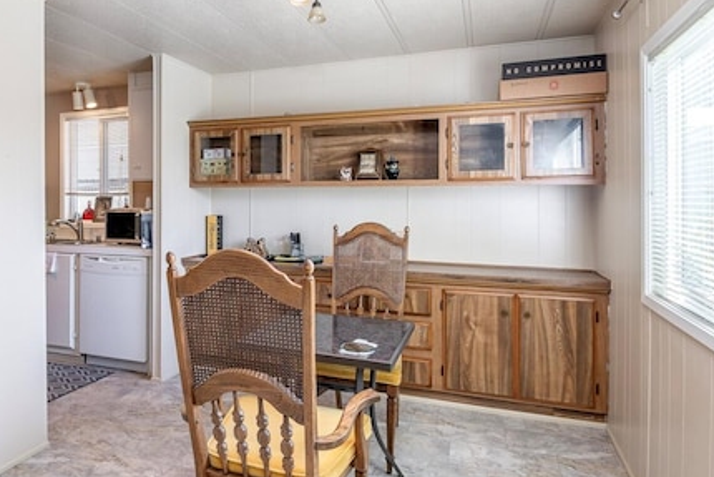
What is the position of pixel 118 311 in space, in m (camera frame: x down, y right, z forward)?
(0.59, -1.92, 3.80)

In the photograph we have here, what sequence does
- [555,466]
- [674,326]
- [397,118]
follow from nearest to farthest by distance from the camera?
[674,326], [555,466], [397,118]

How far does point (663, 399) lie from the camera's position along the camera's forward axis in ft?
7.21

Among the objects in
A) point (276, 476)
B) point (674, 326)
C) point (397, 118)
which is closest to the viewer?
point (276, 476)

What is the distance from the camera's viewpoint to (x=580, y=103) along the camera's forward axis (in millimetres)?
3231

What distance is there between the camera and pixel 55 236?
4.43m

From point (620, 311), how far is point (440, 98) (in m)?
1.90

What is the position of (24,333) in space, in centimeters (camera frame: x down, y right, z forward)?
(51, -180, 250)

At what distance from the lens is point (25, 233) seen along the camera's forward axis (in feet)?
8.13

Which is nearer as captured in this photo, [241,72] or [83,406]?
[83,406]

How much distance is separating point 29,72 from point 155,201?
1.38 m

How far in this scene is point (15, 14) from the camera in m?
2.34

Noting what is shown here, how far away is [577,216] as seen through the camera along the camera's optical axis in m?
3.64

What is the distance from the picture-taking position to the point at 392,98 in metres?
3.94

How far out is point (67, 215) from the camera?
4.89m

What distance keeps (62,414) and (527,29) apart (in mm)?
3962

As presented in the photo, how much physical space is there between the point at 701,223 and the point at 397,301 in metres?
1.41

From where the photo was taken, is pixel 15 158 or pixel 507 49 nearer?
pixel 15 158

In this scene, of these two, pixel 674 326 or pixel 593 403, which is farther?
pixel 593 403

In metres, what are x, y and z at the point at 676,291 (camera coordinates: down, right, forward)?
(0.20, 1.25, 2.16)

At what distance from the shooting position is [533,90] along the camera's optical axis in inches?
131

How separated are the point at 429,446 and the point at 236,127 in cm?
264

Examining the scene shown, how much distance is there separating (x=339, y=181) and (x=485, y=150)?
1.05 m
